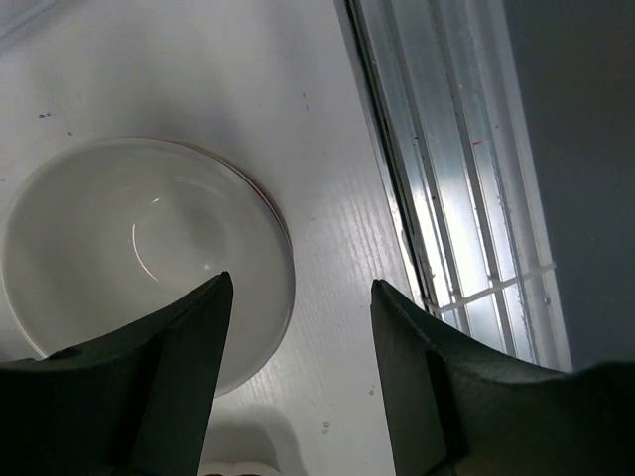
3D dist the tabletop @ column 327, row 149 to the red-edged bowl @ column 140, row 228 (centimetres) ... 12.4
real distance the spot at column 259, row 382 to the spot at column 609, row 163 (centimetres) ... 28.4
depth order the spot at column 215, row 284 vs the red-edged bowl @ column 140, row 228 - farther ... red-edged bowl @ column 140, row 228
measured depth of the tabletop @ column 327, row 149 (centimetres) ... 24.2
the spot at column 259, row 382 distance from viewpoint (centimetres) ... 25.8
